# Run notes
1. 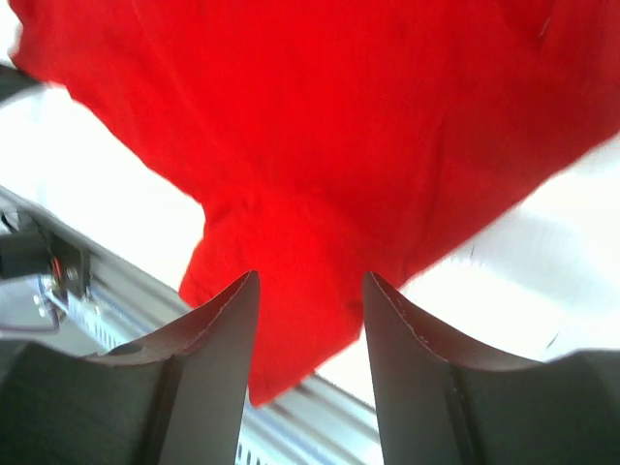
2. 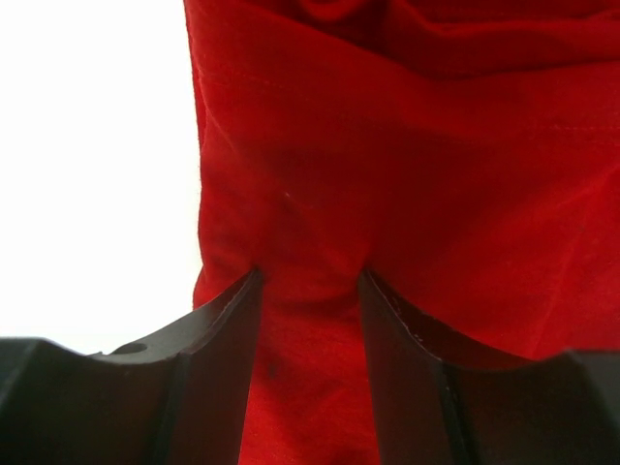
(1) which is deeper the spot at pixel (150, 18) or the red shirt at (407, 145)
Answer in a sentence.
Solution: Of the two, the spot at pixel (150, 18) and the red shirt at (407, 145), the farther is the spot at pixel (150, 18).
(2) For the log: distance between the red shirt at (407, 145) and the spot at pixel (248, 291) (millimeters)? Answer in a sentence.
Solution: The segment joining the red shirt at (407, 145) and the spot at pixel (248, 291) has a length of 70 millimeters.
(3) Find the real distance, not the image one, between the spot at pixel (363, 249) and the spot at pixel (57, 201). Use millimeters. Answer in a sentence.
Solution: The distance separating the spot at pixel (363, 249) and the spot at pixel (57, 201) is roughly 158 millimeters.
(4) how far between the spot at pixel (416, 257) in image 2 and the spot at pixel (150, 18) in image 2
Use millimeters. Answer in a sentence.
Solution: A string stretched from the spot at pixel (416, 257) in image 2 to the spot at pixel (150, 18) in image 2 would measure 142 millimeters.
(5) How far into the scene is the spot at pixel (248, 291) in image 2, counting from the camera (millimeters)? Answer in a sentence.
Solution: From where the picture was taken, the spot at pixel (248, 291) in image 2 is about 120 millimeters away.
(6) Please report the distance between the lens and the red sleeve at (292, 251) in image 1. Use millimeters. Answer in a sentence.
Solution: The depth of the red sleeve at (292, 251) in image 1 is 262 millimeters.
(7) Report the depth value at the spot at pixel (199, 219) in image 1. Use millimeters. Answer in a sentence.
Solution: The spot at pixel (199, 219) in image 1 sits 325 millimeters from the camera.
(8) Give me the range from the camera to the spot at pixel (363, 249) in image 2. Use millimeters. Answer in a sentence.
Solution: By my estimate, the spot at pixel (363, 249) in image 2 is 149 millimeters from the camera.
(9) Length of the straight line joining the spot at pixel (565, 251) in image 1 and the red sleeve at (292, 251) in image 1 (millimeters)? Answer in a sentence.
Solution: The red sleeve at (292, 251) in image 1 lies at a distance from the spot at pixel (565, 251) in image 1 of about 158 millimeters.
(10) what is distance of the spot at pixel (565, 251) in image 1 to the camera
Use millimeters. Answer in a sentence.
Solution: In camera coordinates, the spot at pixel (565, 251) in image 1 has a depth of 173 millimeters.
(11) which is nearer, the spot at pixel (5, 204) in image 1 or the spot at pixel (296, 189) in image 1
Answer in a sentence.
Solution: For the spot at pixel (5, 204) in image 1 versus the spot at pixel (296, 189) in image 1, closer to the camera is the spot at pixel (296, 189) in image 1.
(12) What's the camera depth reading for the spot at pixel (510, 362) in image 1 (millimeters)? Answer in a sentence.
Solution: From the lens, the spot at pixel (510, 362) in image 1 is about 63 millimeters away.
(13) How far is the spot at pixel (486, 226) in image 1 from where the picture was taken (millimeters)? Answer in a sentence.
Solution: The distance between the camera and the spot at pixel (486, 226) in image 1 comes out to 187 millimeters.
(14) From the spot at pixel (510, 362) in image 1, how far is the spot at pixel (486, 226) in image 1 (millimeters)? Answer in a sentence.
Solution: The actual distance between the spot at pixel (510, 362) in image 1 and the spot at pixel (486, 226) in image 1 is close to 138 millimeters.
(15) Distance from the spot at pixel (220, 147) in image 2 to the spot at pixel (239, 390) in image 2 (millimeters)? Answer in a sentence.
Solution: A straight line from the spot at pixel (239, 390) in image 2 to the spot at pixel (220, 147) in image 2 would be 84 millimeters long.
